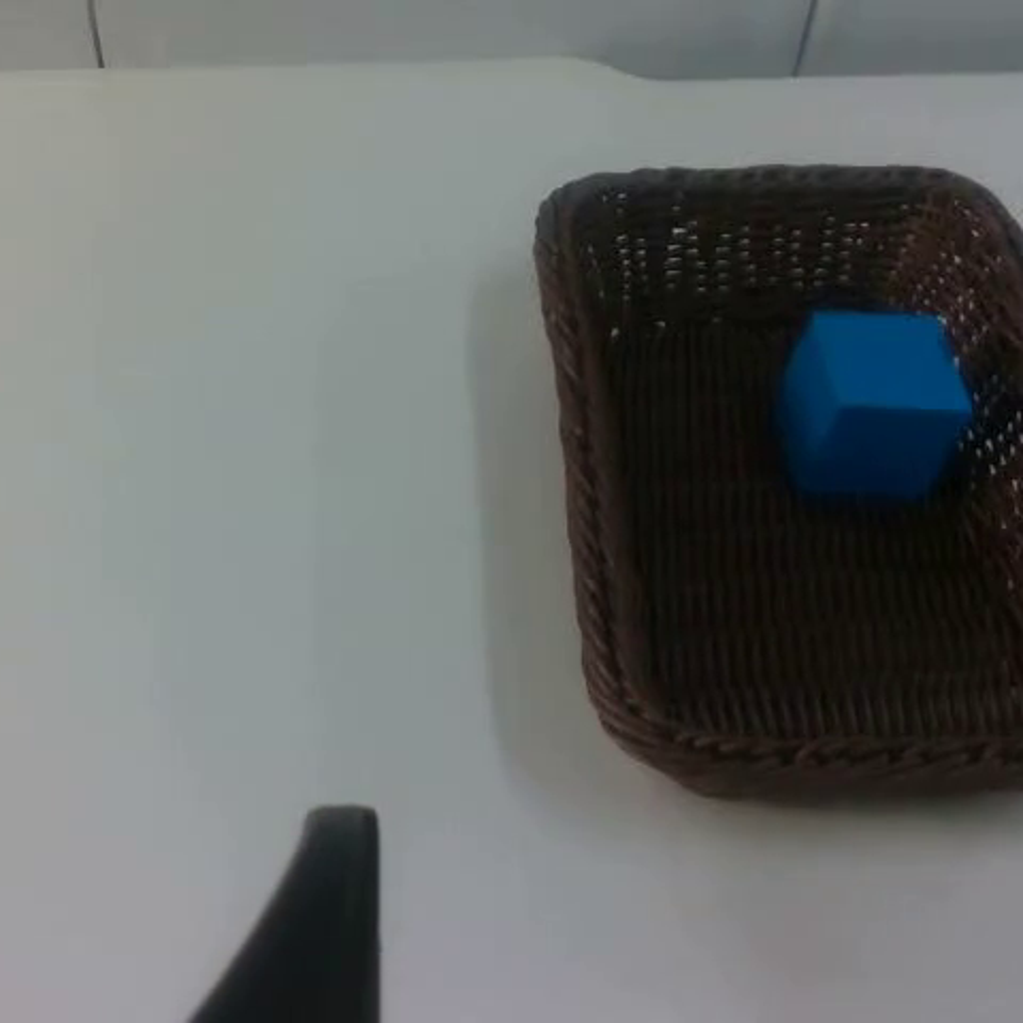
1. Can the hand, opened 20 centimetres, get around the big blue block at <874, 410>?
yep
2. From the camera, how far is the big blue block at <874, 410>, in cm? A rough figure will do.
approx. 47 centimetres
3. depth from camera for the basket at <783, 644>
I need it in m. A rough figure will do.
approx. 0.47 metres
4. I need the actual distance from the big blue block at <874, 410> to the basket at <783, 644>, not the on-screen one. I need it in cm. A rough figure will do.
approx. 9 centimetres
